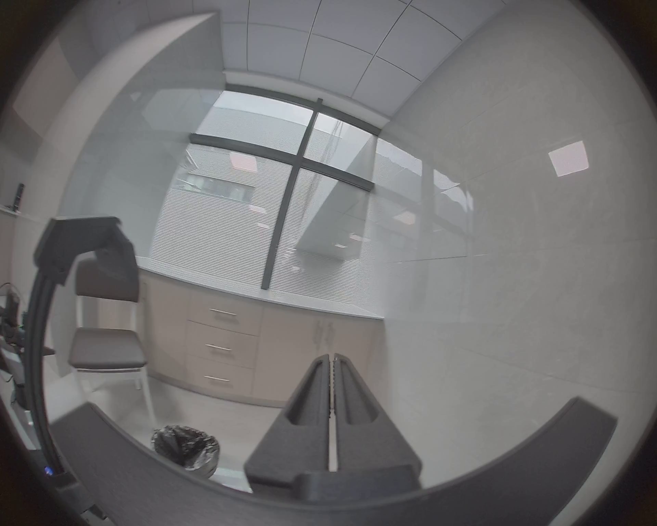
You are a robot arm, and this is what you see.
With pixel (425, 396) set to zero depth, pixel (390, 110) sits at 0.85 meters.
With pixel (234, 242) set to zero depth, pixel (363, 216) sits at 0.31 meters.
With pixel (446, 289) set to zero depth, pixel (222, 225) sits at 0.64 meters.
